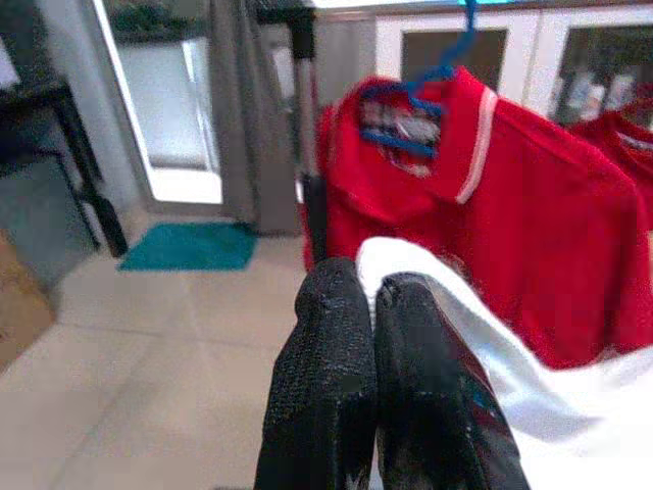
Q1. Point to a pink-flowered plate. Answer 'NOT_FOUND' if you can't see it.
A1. NOT_FOUND

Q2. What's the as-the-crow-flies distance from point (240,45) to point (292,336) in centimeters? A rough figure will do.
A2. 138

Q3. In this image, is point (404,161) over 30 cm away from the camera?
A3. yes

